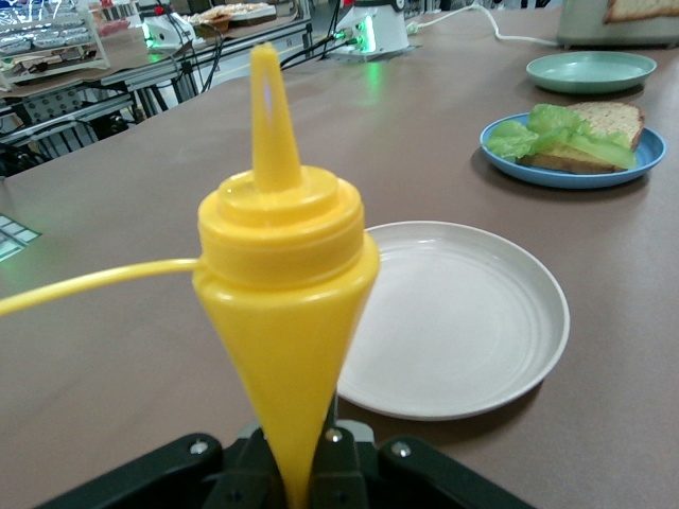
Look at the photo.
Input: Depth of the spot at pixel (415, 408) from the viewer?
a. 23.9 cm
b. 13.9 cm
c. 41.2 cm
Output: a. 23.9 cm
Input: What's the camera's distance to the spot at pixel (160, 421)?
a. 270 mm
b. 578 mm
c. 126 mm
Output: a. 270 mm
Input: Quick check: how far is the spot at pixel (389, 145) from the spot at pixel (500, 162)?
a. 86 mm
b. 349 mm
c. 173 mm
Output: c. 173 mm
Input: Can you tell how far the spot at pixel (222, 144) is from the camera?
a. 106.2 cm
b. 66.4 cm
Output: b. 66.4 cm
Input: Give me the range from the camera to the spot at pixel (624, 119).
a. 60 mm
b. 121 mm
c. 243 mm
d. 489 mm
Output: d. 489 mm
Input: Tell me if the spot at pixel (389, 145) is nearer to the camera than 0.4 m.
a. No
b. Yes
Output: a. No
